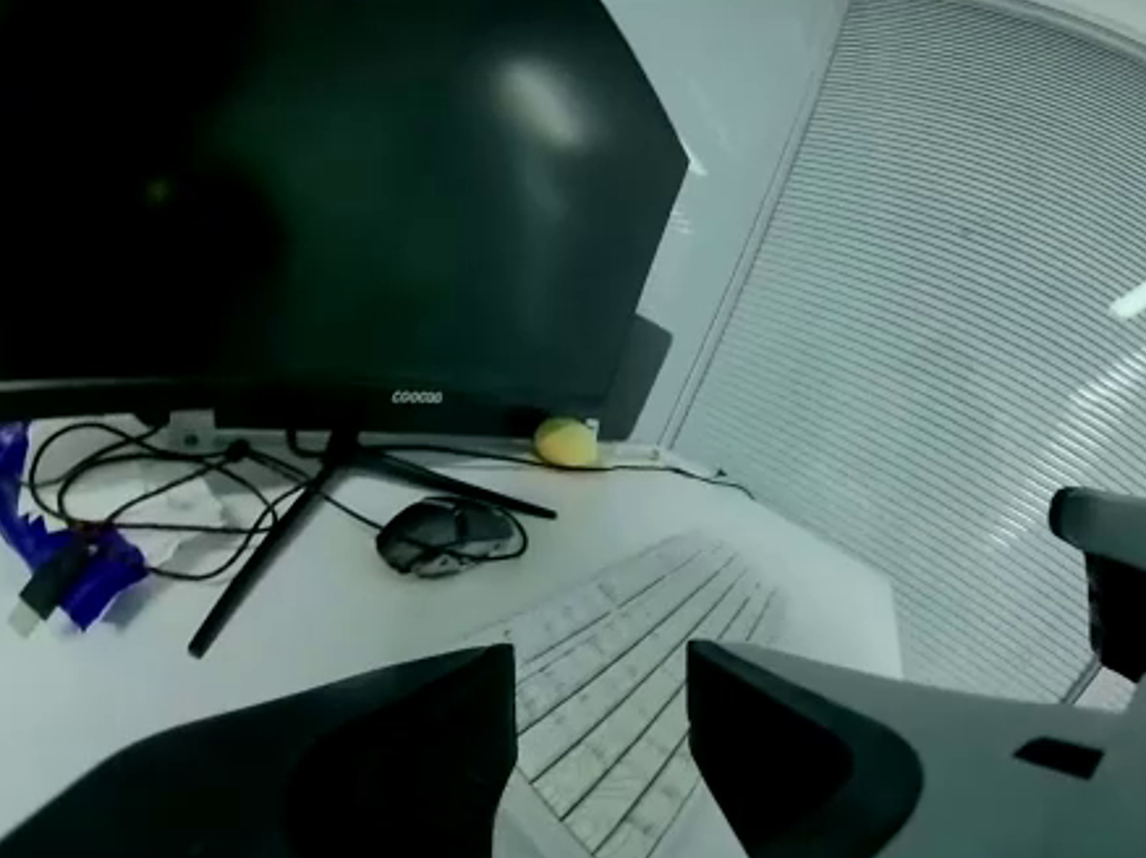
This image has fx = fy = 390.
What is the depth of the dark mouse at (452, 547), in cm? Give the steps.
Real size ≈ 5.5 cm
Opposite edges: (452, 500), (452, 574)
Size in pixels = 574 − 500 = 74 px
Distance = focal length × real size ÷ size in pixels = 390 × 5.5 ÷ 74 = 29.0 cm
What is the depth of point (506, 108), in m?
0.22
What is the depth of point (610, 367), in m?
0.52
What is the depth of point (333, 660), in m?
0.17
